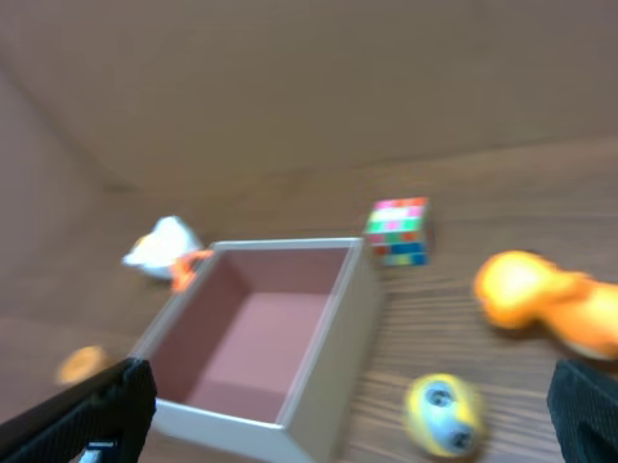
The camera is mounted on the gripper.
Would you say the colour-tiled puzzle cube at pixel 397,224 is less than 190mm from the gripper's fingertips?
no
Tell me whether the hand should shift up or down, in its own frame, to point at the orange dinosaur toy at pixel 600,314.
For pointing at the orange dinosaur toy at pixel 600,314, the required vertical shift in the end effector's frame is down.
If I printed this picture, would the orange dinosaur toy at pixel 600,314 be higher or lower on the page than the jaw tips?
In the picture, the orange dinosaur toy at pixel 600,314 appears higher than the jaw tips.
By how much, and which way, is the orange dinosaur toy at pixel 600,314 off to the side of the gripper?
For the orange dinosaur toy at pixel 600,314: 185mm right.
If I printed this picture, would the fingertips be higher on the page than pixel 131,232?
No.
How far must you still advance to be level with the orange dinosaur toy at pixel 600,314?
Roughly 180mm ahead of the tips.
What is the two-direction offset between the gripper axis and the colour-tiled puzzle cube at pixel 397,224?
In the end effector's frame, pointing the fingers straight at the colour-tiled puzzle cube at pixel 397,224 calls for a shift of 54mm right and 116mm down.
